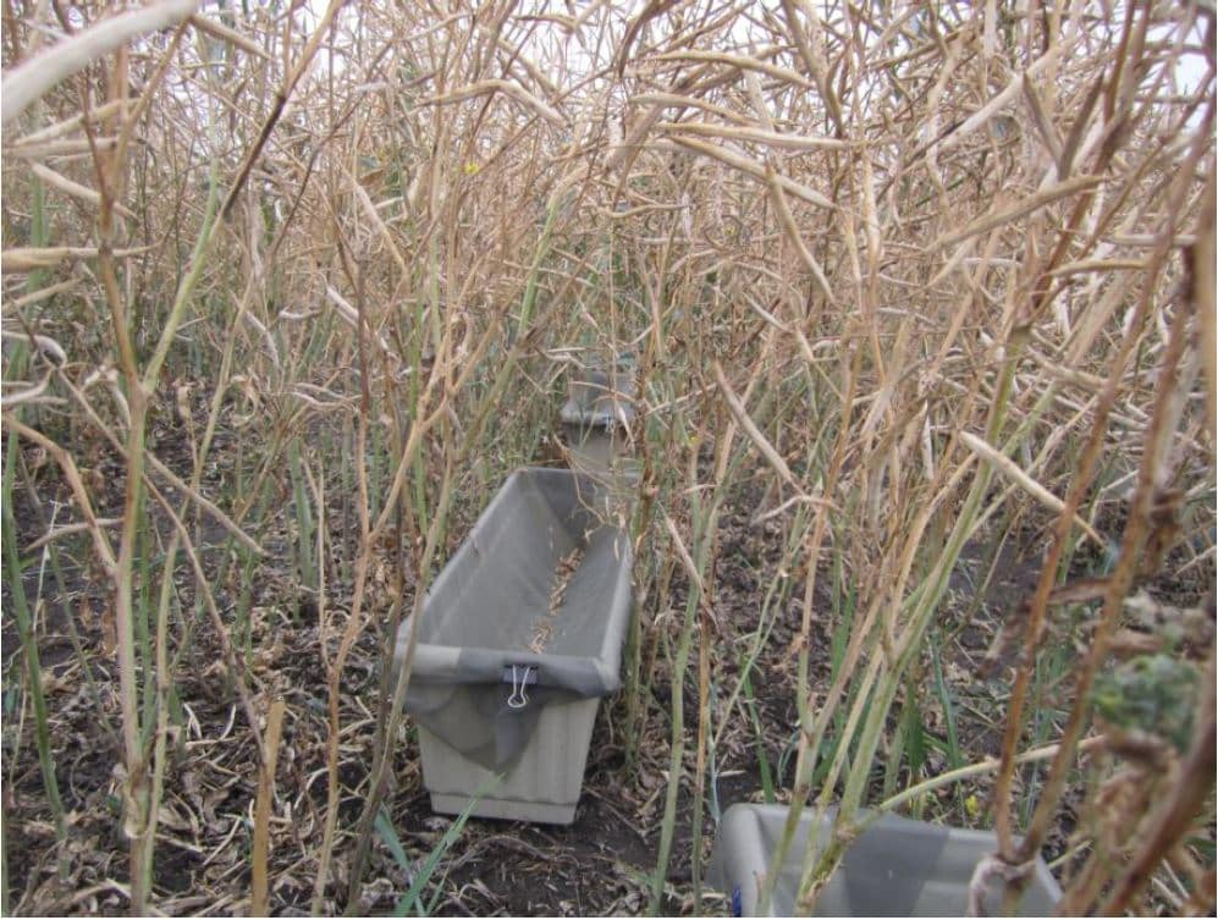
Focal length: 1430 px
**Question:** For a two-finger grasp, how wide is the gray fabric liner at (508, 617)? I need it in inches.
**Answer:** 7

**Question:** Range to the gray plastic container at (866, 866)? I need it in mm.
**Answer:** 931

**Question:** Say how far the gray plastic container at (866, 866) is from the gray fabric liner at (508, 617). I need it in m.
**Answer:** 0.53

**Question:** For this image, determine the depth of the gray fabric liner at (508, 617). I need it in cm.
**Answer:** 137

